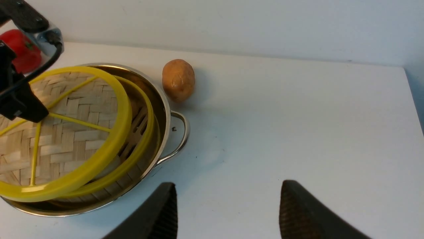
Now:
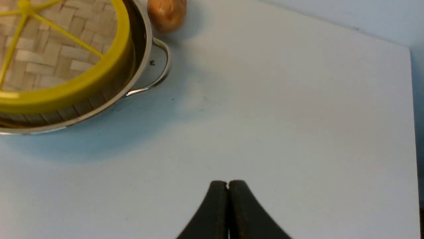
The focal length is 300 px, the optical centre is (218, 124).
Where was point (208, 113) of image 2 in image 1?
[229, 163]
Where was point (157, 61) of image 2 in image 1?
[177, 127]
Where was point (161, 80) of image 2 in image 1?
[184, 143]
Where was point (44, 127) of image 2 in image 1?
[97, 204]
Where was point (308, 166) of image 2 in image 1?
[329, 195]
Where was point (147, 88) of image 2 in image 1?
[174, 153]
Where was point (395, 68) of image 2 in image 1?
[393, 87]
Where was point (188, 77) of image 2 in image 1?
[207, 135]
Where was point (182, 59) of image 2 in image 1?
[199, 120]
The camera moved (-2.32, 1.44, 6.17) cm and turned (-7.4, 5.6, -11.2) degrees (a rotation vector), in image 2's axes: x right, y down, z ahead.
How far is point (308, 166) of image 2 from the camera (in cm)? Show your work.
In image 1: (329, 195)
Lens distortion: small
Without the rotation = (329, 195) rotated by (7.4, -5.6, 11.2) degrees = (283, 170)
Shift in x = 283 - 308 = -25 px
Pixels from centre = 283 - 218 = 65 px
Depth = (focal length · move right - pixels from centre · move ahead) / shift = (300 · (-2.32) - 65 · 6.17) / (-25) = (-696 - 401.05) / (-25) = -1097.05 / (-25) = 43.9 cm
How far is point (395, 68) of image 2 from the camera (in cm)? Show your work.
In image 1: (393, 87)
Lens distortion: small
Without the rotation = (393, 87) rotated by (7.4, -5.6, 11.2) degrees = (366, 81)
Shift in x = 366 - 395 = -29 px
Pixels from centre = 366 - 218 = 148 px
Depth = (focal length · move right - pixels from centre · move ahead) / shift = (300 · (-2.32) - 148 · 6.17) / (-29) = (-696 - 913.16) / (-29) = -1609.16 / (-29) = 55.5 cm
